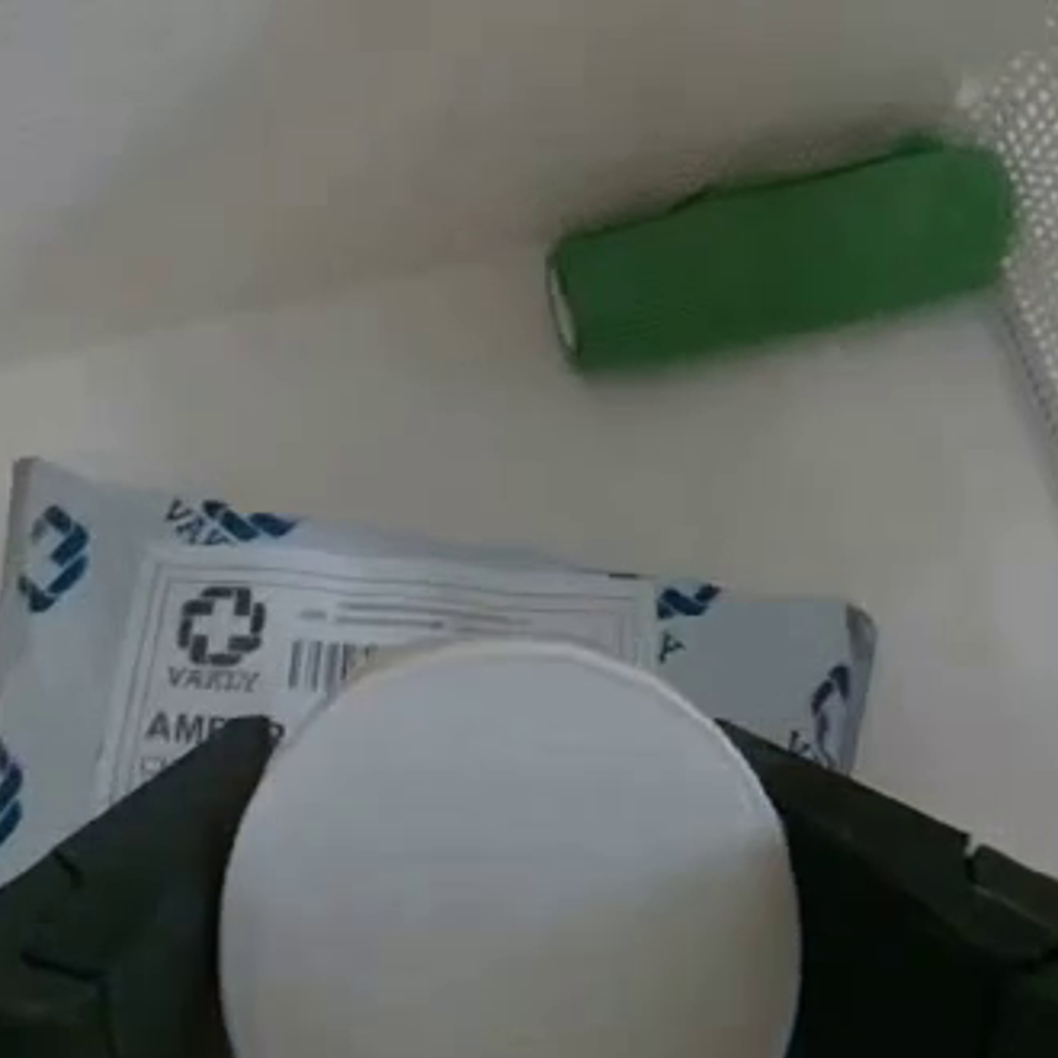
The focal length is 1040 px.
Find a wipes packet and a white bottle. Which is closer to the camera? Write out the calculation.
Wipes packet: at (226, 617), depth ~ 20.1 cm
White bottle: at (511, 883), depth ~ 7.8 cm
Depths: 7.8 < 20.1
Closer: white bottle
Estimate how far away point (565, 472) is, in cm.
24.7
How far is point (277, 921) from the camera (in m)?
0.076
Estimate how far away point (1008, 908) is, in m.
0.065
